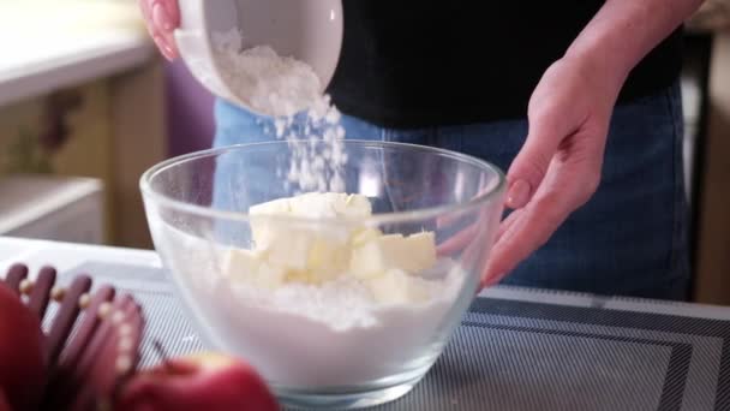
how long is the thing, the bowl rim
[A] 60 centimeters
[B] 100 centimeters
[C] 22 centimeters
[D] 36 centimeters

C

